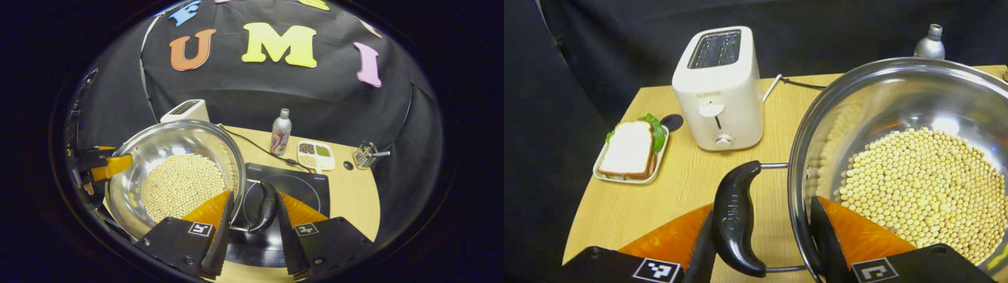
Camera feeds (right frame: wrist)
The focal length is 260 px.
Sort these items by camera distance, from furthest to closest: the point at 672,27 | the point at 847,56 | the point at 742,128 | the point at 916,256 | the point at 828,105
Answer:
the point at 847,56 > the point at 672,27 > the point at 742,128 > the point at 828,105 > the point at 916,256

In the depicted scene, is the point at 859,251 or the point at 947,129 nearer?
the point at 859,251

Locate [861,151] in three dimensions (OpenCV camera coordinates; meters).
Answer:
(0.093, 0.013, 0.212)

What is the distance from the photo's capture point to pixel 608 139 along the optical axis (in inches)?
16.83

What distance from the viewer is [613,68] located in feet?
1.999

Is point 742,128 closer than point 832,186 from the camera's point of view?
No

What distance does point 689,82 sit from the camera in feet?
1.100

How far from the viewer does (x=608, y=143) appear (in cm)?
42.0

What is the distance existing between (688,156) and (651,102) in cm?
21.7

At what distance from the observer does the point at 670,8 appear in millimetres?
510

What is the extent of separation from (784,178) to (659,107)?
13.11 inches

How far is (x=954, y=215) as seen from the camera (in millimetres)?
156

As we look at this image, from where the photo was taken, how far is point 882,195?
185 mm

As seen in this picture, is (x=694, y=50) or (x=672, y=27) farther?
(x=672, y=27)

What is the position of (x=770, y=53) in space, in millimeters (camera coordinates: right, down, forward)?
(35, -266, 633)

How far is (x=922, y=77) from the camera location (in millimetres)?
186

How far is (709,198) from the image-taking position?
0.374 m

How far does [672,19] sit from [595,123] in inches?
16.54

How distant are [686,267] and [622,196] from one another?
1.193ft

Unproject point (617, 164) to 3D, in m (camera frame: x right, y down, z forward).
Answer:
(-0.237, 0.054, 0.389)

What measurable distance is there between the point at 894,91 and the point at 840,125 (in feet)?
0.221

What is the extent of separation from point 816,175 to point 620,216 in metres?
0.344

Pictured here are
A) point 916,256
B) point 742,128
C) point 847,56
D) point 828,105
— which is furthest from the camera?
point 847,56
